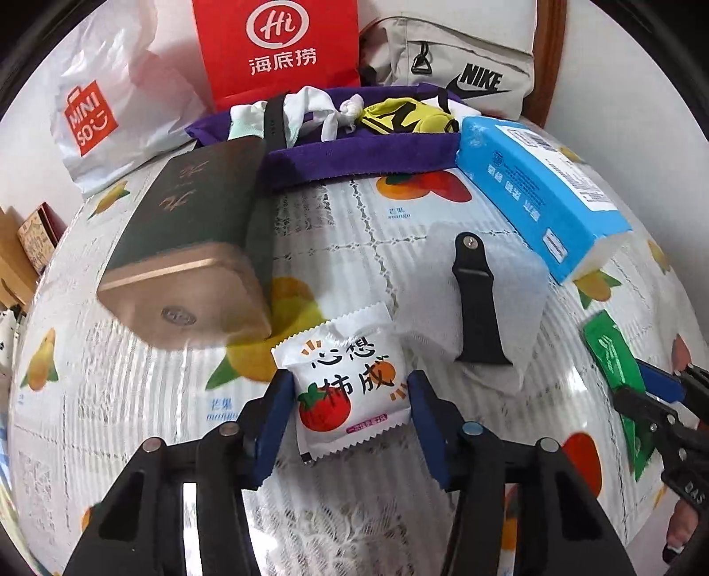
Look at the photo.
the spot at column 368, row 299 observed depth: 14.9 centimetres
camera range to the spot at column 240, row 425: 7.7 centimetres
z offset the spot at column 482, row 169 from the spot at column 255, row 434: 11.8 centimetres
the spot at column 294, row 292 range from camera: 15.3 centimetres
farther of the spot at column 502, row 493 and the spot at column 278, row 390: The spot at column 278, row 390
